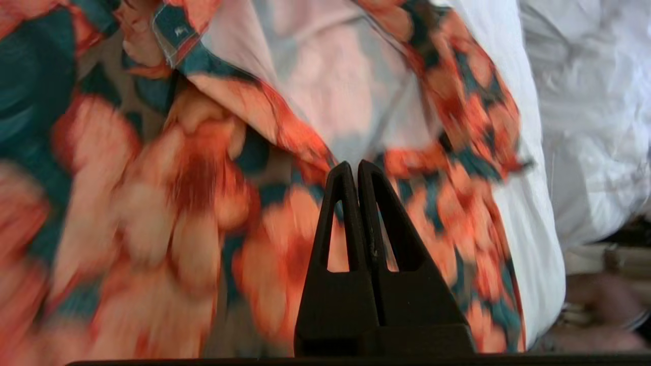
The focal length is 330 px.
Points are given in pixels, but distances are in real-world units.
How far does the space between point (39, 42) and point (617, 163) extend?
1.290 metres

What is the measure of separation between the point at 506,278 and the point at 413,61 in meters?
0.289

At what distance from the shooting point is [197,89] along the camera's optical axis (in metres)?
0.201

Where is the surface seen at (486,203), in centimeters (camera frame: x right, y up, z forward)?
(19.6, -1.9, 40.3)

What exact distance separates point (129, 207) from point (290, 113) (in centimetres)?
11.7

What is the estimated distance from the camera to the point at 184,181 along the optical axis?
188mm

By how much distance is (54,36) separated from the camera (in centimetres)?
16.6

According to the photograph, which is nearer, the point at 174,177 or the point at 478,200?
the point at 174,177

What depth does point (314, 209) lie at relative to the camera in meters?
0.240

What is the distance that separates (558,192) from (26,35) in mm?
1206

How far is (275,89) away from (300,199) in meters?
0.078

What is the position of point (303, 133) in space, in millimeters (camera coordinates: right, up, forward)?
(-17, 40, 240)

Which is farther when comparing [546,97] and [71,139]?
[546,97]

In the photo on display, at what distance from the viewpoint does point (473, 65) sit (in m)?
0.426

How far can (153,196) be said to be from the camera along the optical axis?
0.598 ft

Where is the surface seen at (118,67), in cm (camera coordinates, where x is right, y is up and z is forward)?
(-11.9, 6.8, 18.6)

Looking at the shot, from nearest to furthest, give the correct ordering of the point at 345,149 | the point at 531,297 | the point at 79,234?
the point at 79,234
the point at 345,149
the point at 531,297

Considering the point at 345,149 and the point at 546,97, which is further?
the point at 546,97

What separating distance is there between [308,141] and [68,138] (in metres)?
0.142

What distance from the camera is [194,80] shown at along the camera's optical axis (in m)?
0.193

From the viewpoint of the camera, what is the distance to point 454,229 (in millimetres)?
352

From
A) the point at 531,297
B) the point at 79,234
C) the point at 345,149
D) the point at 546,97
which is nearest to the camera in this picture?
the point at 79,234

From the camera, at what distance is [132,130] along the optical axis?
18.7 centimetres
